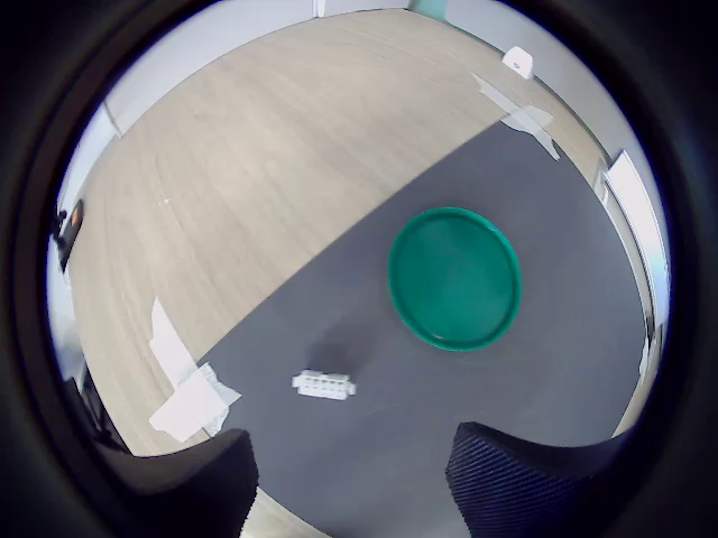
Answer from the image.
**Looking at this photo, what's the depth of pixel x=169, y=286? Use inches. Digits only.**
6.9

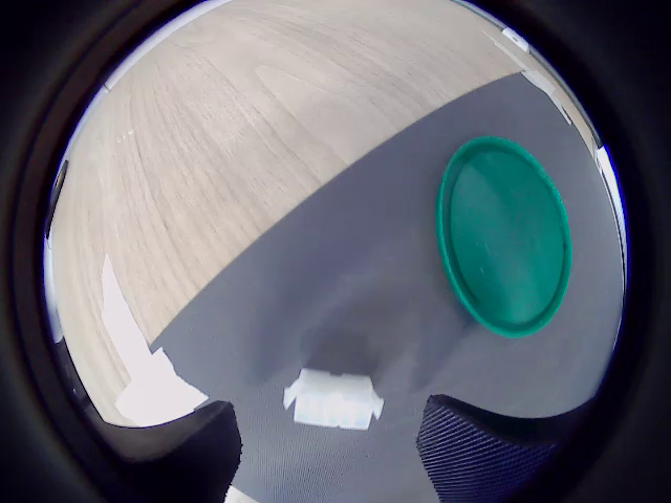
**Looking at this photo, what's the depth of pixel x=386, y=171? Use inches. Digits only.**
4.2

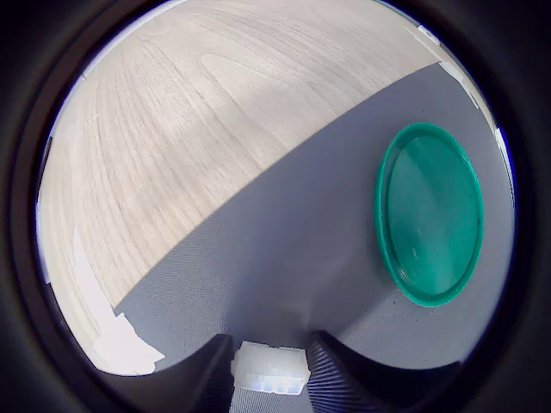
**Looking at this photo, what's the depth of pixel x=120, y=327? Use inches. Digits only.**
3.1

